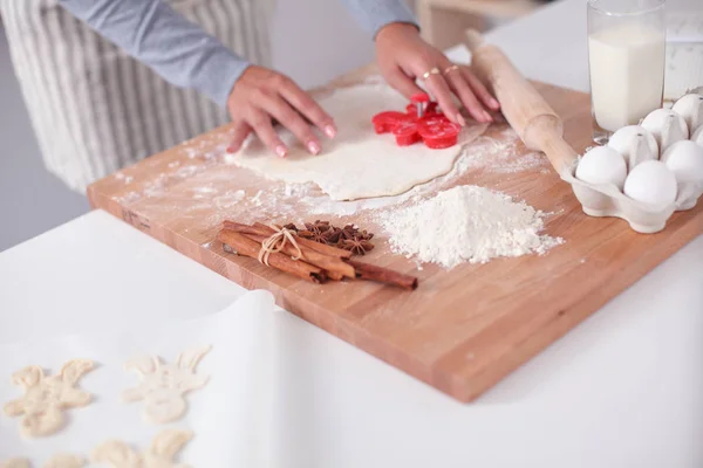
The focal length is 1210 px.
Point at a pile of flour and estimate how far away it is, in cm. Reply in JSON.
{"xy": [465, 227], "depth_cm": 105.0}
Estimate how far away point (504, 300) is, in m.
0.990
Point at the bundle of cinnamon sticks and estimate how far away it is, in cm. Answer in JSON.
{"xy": [306, 256], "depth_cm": 105.8}
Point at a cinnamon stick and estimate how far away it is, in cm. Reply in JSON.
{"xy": [273, 257], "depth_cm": 107.2}
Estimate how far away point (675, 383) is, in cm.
93.3
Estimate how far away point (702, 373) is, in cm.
93.6
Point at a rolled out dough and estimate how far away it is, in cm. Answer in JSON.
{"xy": [355, 150], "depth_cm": 128.6}
